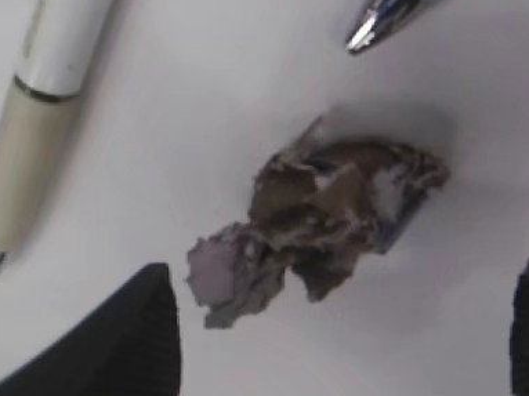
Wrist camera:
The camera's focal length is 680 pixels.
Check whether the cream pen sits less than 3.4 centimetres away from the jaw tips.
No.
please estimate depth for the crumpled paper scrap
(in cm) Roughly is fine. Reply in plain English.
12 centimetres, roughly.
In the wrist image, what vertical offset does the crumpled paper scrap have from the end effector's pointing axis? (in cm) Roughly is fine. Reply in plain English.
It's 1 centimetre up.
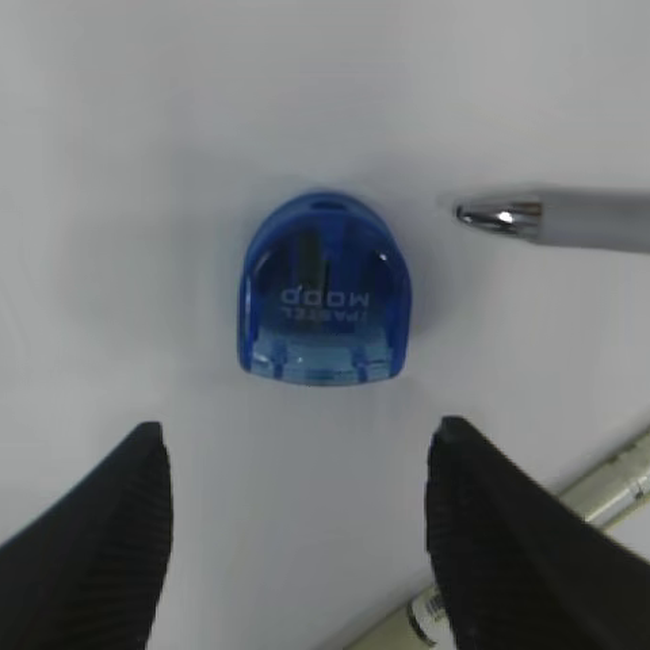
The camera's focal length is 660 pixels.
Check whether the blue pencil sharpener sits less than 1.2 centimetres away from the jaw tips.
No.
